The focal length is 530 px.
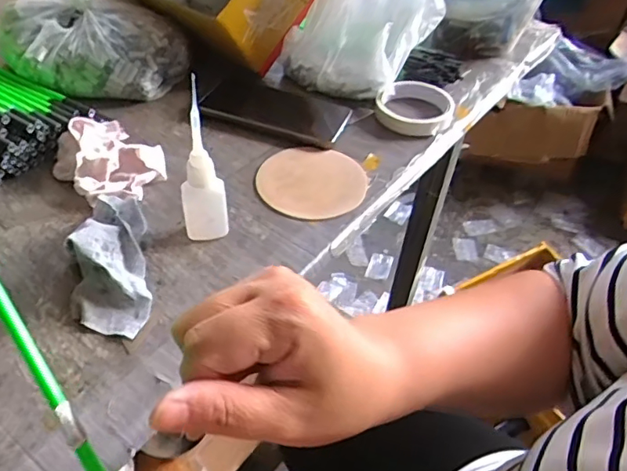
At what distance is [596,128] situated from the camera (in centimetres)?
142.4

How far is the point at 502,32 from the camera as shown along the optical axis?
2.187 feet

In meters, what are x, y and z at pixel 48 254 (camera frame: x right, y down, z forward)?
(-0.221, 0.016, 0.440)

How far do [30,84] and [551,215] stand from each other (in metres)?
1.364

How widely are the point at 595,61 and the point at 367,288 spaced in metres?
0.871

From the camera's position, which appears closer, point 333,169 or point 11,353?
point 11,353

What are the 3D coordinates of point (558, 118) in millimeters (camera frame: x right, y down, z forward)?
(641, -307, 1384)

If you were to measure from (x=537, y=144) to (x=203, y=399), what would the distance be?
140.8 cm

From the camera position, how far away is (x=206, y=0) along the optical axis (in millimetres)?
601

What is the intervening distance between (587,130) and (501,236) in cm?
36.2

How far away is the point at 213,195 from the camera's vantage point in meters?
0.423

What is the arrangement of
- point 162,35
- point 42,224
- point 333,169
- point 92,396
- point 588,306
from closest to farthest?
point 588,306 < point 92,396 < point 42,224 < point 333,169 < point 162,35

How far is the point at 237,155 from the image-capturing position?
21.44 inches

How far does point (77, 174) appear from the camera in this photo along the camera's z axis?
1.592 ft

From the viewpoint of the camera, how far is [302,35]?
2.024ft

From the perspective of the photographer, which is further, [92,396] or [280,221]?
[280,221]

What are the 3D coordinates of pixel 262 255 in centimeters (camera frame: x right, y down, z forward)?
(-4.4, 1.7, 45.4)

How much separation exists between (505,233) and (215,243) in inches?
47.52

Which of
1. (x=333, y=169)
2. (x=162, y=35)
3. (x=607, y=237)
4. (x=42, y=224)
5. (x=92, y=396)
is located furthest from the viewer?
(x=607, y=237)

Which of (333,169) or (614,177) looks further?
(614,177)

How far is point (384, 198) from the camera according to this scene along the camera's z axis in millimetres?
507

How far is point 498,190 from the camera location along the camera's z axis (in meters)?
1.537

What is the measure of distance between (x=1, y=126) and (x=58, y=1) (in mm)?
191
